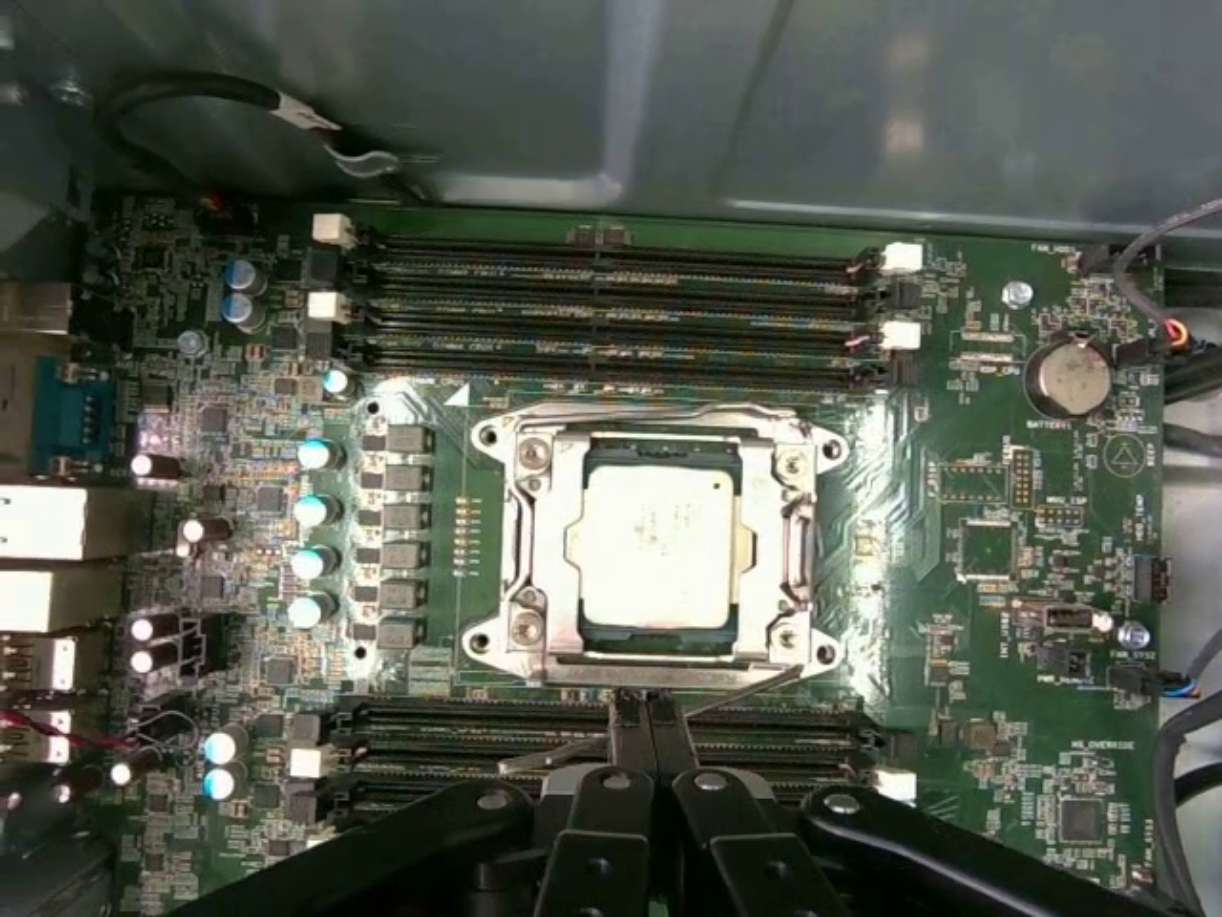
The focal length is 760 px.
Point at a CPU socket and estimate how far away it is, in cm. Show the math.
Location: (659, 549)
Edges: (503, 540), (813, 549)
Size in pixels = √((813 - 503)² + (549 - 540)²) = 310 px
Real size ≈ 8.4 cm
Distance = focal length · real size / size in pixels = 760 · 8.4 / 310 = 20.6 cm
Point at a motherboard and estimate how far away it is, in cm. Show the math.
Location: (482, 469)
Edges: (132, 555), (1157, 534)
Size in pixels = √((1157 - 132)² + (555 - 534)²) = 1025 px
Real size ≈ 28.8 cm
Distance = focal length · real size / size in pixels = 760 · 28.8 / 1025 = 21.4 cm
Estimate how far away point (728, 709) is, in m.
0.208
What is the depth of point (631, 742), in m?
0.138
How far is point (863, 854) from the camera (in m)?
0.098
